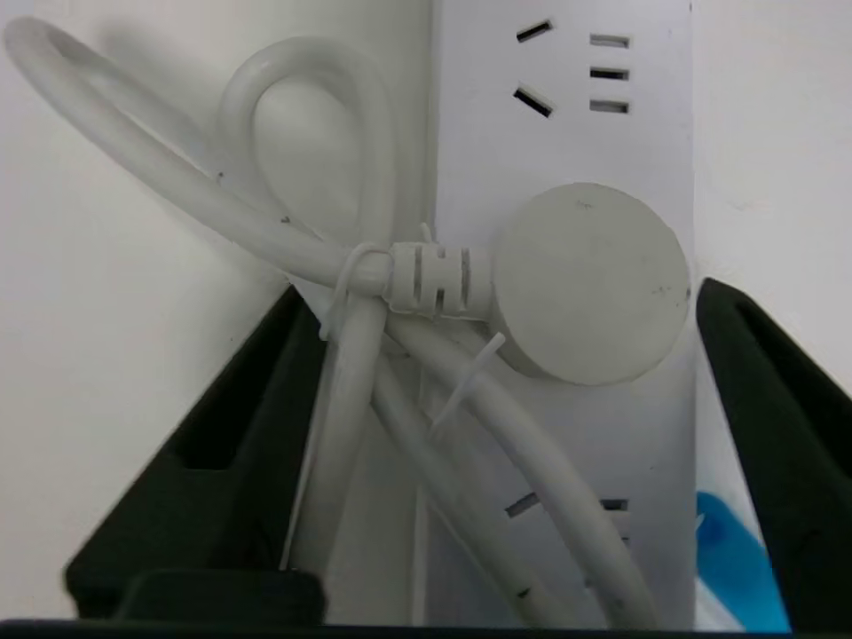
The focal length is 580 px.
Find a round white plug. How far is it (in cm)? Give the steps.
Pixel: (587, 269)
Endpoints: (493, 268), (688, 301)
Size in pixels = sqrt((688 - 493)^2 + (301 - 268)^2) = 198 px
Actual size ≈ 3.1 cm
Distance = focal length * actual size / size in pixels = 580 * 3.1 / 198 = 9.1 cm
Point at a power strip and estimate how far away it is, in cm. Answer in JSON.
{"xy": [564, 74], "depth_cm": 10.3}
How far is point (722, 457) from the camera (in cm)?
13.7
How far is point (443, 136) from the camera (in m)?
0.101
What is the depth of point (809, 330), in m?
0.144
